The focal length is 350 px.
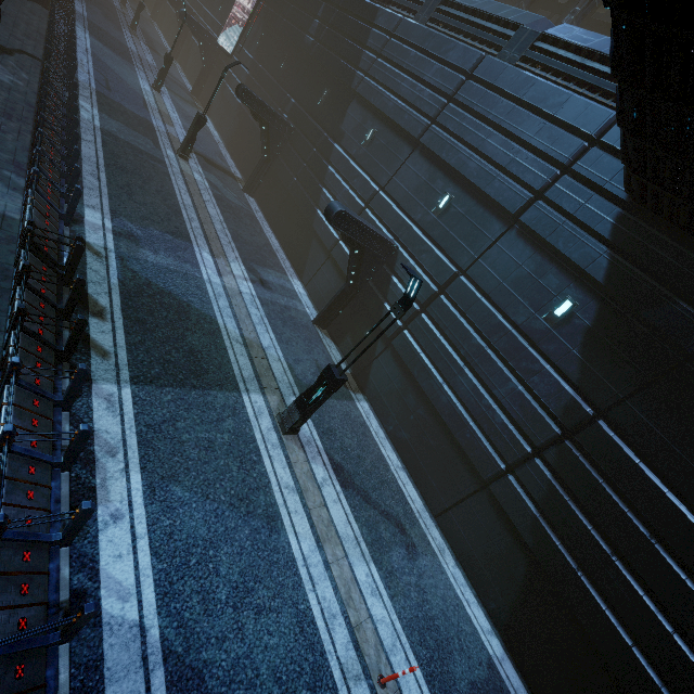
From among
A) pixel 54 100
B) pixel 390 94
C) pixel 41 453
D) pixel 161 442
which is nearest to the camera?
pixel 41 453

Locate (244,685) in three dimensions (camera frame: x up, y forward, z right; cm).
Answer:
(-529, 542, -160)

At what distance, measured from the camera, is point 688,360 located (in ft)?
27.5

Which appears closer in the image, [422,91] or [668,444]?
[668,444]

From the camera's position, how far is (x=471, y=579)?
34.6 ft

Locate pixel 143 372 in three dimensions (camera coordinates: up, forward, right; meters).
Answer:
(-0.60, 8.12, -4.76)

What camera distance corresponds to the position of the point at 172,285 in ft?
36.2

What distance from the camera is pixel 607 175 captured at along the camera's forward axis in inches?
384

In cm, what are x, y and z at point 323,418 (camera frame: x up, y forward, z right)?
(-234, 1145, -77)

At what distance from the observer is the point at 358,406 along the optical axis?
13398 mm

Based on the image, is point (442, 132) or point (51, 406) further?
point (442, 132)

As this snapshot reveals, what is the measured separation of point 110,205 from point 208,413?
8567 millimetres

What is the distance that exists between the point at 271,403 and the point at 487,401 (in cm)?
666

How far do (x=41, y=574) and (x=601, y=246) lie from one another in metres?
13.4

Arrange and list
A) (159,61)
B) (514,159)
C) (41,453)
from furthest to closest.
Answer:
(159,61), (514,159), (41,453)

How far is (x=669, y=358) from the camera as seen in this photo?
333 inches

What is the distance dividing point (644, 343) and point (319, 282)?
1270 cm

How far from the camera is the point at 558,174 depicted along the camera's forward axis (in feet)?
35.0

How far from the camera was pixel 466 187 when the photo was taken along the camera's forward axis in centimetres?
1280

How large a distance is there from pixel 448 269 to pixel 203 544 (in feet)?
35.7

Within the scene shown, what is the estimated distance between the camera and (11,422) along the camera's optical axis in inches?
203

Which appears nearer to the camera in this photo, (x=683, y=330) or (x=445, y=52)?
(x=683, y=330)

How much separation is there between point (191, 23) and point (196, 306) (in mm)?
31250
